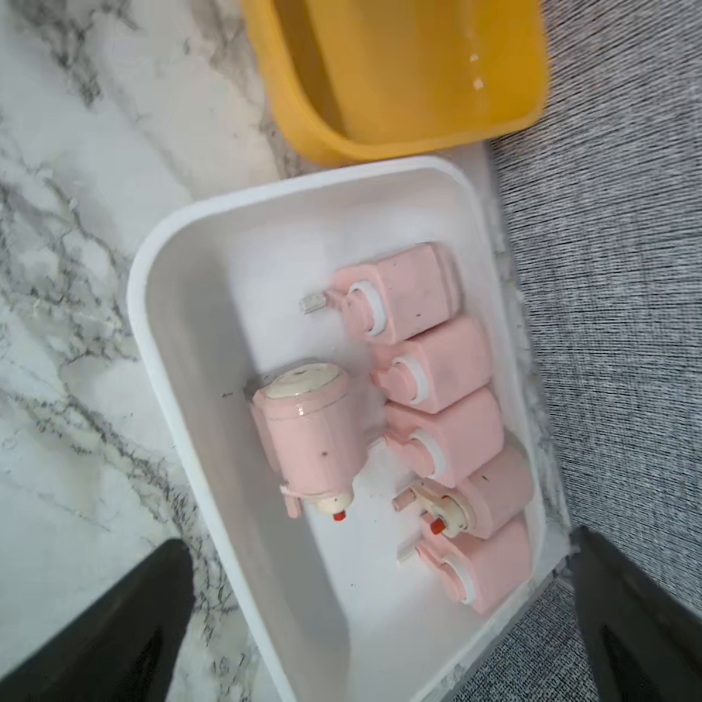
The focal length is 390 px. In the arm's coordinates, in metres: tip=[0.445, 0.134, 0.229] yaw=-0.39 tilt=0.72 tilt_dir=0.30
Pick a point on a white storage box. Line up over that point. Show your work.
White storage box: pixel (359, 627)
Spot straight below the gripper: (212, 409)
Gap right in the image ≈ 0.119 m
Gap up in the image ≈ -0.191 m
Image right, in the arm's axes = (cos(yaw), sin(yaw)) = (cos(-0.39), sin(-0.39)) = (0.925, -0.380)
Image up, in the arm's axes = (-sin(yaw), cos(yaw)) = (0.380, 0.925)
Move = gap right * image right + gap up * image up = 0.119 * (0.925, -0.380) + (-0.191) * (0.380, 0.925) = (0.037, -0.222) m
Target = tip + move = (0.445, 0.134) + (0.037, -0.222) = (0.482, -0.088) m
Length of the move = sqrt(0.037^2 + (-0.222)^2) = 0.225 m
Already lined up (within 0.02 m)? 0.225 >= 0.02, so no
